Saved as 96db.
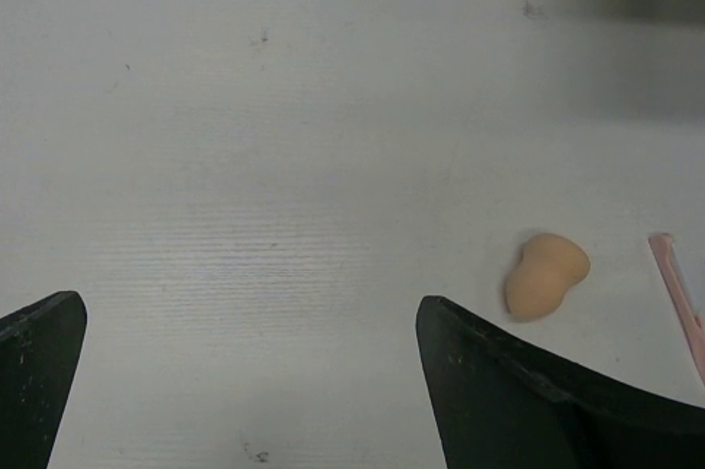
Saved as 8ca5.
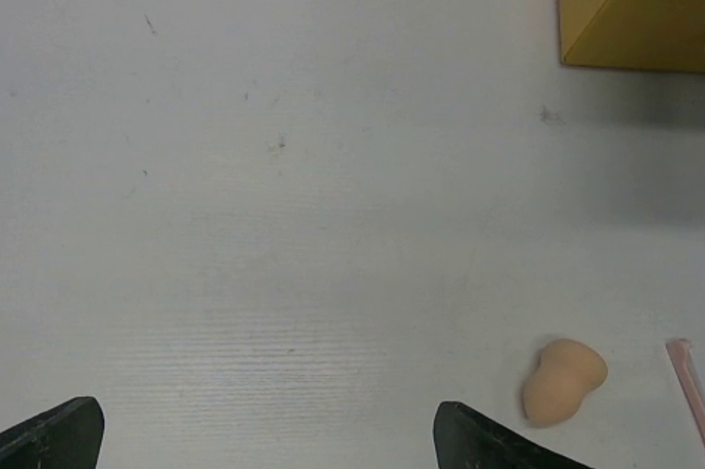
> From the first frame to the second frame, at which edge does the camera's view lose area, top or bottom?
Bottom
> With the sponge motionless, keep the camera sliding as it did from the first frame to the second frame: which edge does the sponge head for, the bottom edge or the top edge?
The bottom edge
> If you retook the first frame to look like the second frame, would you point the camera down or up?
Up
